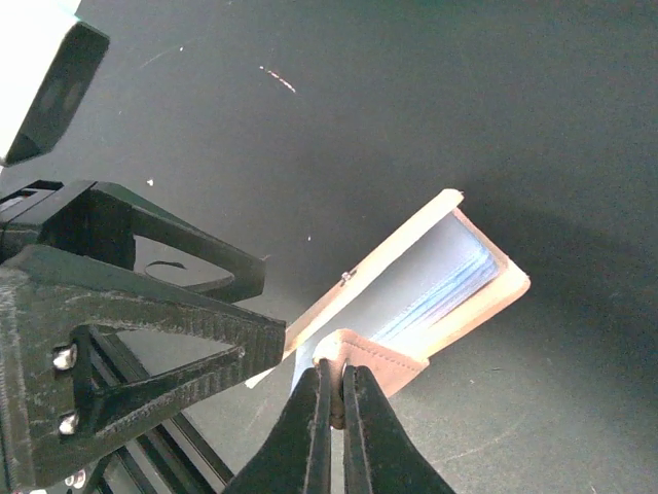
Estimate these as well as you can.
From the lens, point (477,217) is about 19.0 cm away.
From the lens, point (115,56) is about 37.4 cm away.
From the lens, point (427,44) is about 21.9 cm away.
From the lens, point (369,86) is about 23.2 cm away.
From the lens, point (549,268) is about 17.2 cm away.
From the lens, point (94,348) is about 31.3 cm away.
